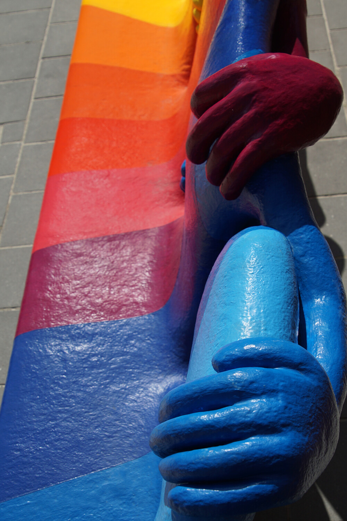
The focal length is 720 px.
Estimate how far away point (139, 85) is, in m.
2.049
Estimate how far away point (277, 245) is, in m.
1.264
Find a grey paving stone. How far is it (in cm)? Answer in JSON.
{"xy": [33, 167], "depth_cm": 261.1}
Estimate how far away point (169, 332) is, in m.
1.570
